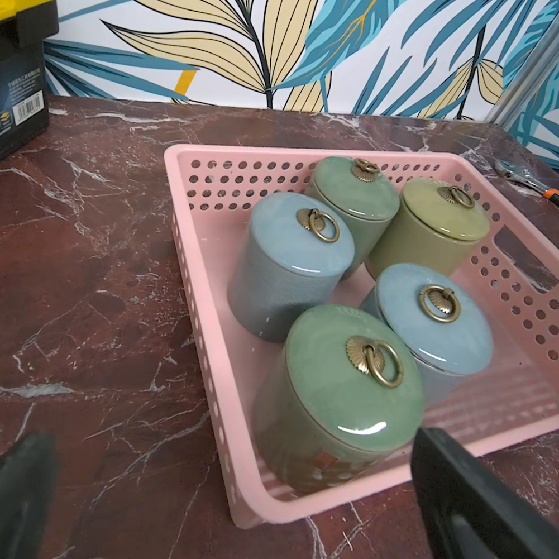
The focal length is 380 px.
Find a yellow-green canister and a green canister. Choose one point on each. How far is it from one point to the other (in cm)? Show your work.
Yellow-green canister: pixel (436, 229), depth ~ 31.7 cm
Green canister: pixel (340, 397), depth ~ 18.9 cm
Offset across the image ~ 14.2 cm
Depth offset = 31.7 - 18.9 = 12.8 cm
Distance = sqrt(offset across the image**2 + depth offset**2) = sqrt(14.2**2 + 12.8**2) = 19.1 cm
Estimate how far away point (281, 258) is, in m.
0.253
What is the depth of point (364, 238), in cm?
32.6
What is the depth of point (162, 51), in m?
0.515
